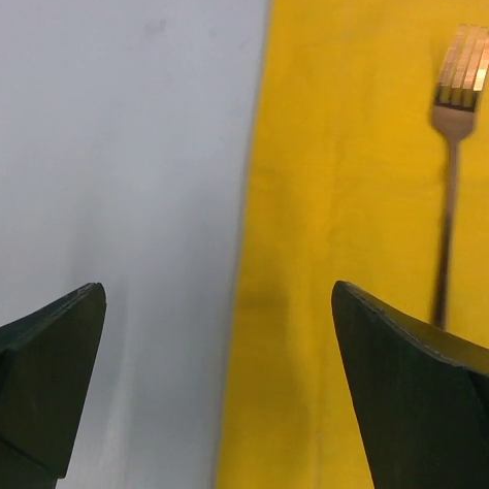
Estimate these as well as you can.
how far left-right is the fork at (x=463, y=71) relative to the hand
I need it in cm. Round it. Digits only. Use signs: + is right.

14

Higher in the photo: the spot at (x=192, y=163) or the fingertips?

the spot at (x=192, y=163)

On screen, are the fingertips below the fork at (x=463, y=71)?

yes

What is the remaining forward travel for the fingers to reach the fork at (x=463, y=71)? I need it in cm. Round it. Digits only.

13

